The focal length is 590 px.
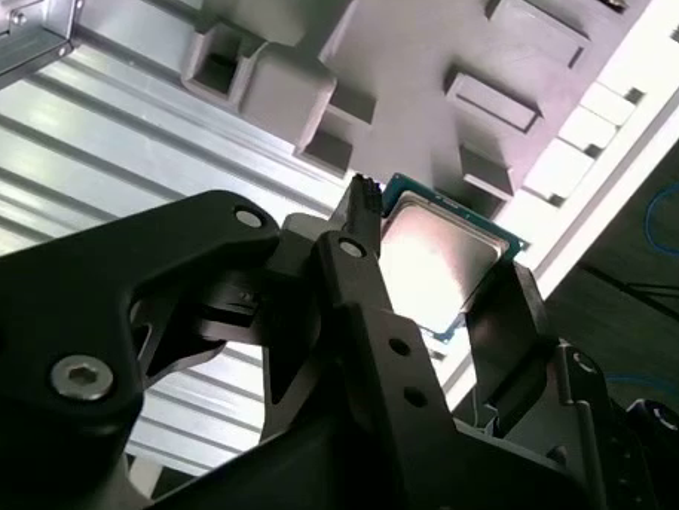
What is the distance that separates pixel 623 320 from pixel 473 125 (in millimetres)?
1288

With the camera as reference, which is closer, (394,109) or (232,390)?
(394,109)

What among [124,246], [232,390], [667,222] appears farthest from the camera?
[667,222]

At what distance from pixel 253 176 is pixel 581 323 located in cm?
128.6

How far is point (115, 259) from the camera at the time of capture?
0.285 feet

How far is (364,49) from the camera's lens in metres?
0.344

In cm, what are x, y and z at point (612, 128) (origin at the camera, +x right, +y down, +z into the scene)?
(17.0, -7.9, 35.7)

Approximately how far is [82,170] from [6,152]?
0.050 meters

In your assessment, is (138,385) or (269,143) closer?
(138,385)

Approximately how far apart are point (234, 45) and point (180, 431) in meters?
0.366

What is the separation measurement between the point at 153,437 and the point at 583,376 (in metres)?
0.529

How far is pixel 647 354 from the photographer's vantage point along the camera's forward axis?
1.499 m

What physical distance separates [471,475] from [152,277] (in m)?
0.052

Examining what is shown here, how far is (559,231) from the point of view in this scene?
1.307ft

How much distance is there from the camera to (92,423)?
0.208 feet

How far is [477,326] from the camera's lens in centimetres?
15.1

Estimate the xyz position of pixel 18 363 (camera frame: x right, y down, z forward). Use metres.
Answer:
(-0.035, 0.012, 0.066)

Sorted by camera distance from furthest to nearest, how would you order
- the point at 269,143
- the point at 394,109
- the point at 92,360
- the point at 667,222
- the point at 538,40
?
the point at 667,222, the point at 269,143, the point at 394,109, the point at 538,40, the point at 92,360

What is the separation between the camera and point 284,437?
0.076 meters

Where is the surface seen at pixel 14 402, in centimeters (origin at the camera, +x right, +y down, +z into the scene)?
(-3.3, 1.5, 6.2)

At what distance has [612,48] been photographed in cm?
32.4

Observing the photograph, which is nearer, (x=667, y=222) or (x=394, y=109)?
(x=394, y=109)

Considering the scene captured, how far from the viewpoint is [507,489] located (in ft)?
0.262
